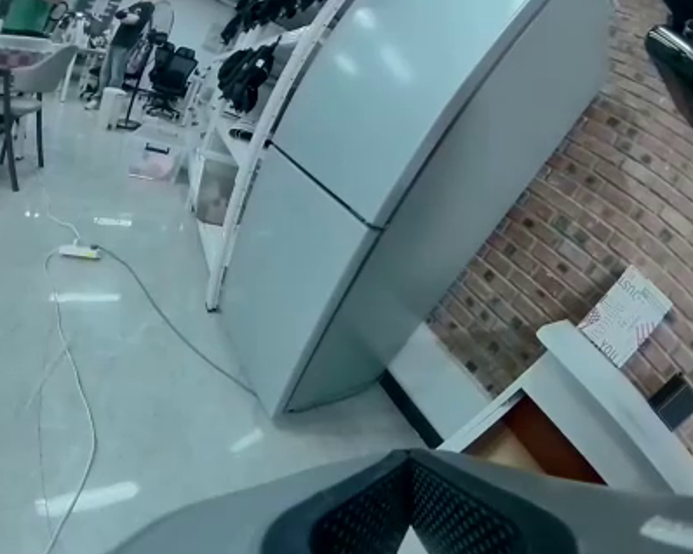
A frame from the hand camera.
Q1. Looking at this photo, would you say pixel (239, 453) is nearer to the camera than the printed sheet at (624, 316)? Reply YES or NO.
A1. NO

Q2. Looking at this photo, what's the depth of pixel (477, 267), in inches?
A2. Estimated at 35.7 in.

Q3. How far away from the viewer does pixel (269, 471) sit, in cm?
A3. 65.6 cm or so.

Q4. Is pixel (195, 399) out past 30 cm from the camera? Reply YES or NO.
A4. YES

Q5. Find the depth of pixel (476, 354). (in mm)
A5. 870 mm or so.

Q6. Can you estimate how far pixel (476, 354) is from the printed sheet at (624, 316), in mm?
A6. approx 524 mm

